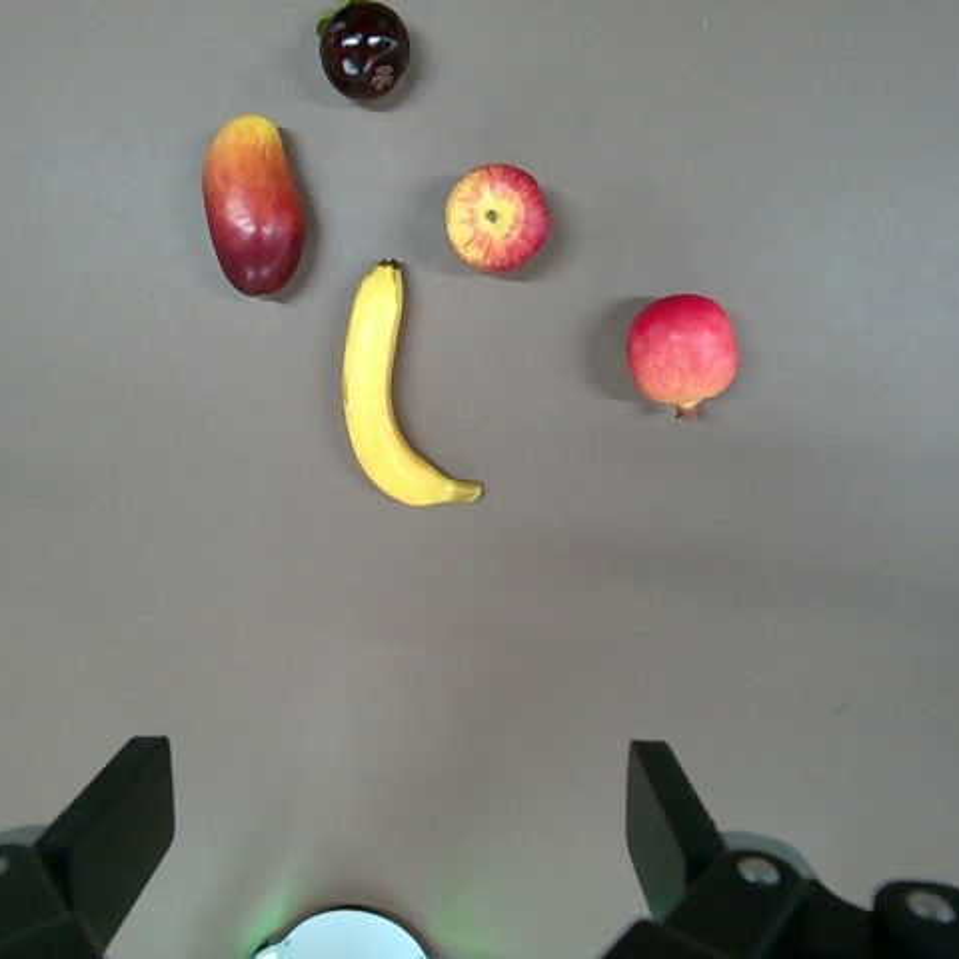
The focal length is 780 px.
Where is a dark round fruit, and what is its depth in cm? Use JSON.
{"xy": [364, 44], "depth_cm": 50.3}
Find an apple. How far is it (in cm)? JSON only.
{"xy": [496, 208], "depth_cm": 51.1}
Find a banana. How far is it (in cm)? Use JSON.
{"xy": [394, 468], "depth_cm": 58.4}
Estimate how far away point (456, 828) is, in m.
0.69
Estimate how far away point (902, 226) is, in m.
0.56
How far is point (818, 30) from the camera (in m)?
0.53
